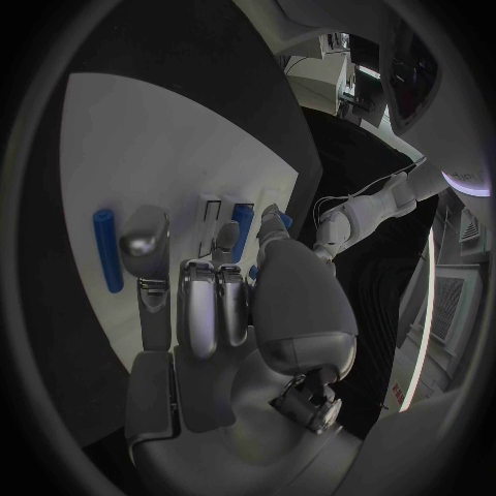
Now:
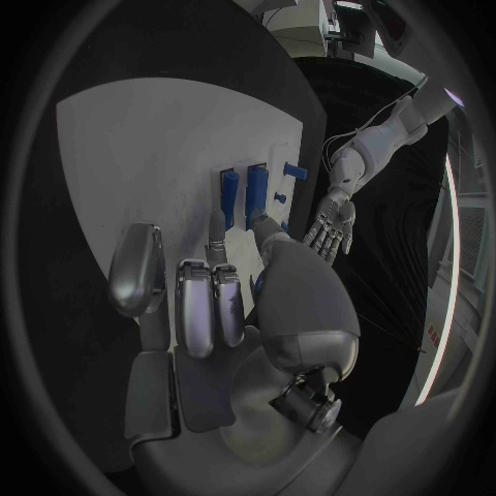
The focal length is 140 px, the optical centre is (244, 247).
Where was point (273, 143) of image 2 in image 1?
[265, 185]
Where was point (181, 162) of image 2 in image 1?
[171, 180]
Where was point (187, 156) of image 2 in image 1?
[178, 175]
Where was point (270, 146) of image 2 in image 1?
[261, 188]
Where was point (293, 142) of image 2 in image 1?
[285, 189]
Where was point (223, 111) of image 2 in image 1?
[223, 142]
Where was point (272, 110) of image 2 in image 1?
[271, 154]
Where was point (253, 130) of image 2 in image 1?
[248, 169]
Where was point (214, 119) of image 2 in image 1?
[213, 147]
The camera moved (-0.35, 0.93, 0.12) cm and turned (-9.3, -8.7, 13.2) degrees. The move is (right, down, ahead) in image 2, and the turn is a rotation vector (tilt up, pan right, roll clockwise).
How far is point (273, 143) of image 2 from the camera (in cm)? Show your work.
Same point in image 1: (265, 185)
Lens distortion: too large to triangulate
Estimated depth ≈ 21.6 cm
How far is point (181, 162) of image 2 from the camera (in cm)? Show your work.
Same point in image 1: (171, 180)
Lens distortion: too large to triangulate
Estimated depth ≈ 11.0 cm
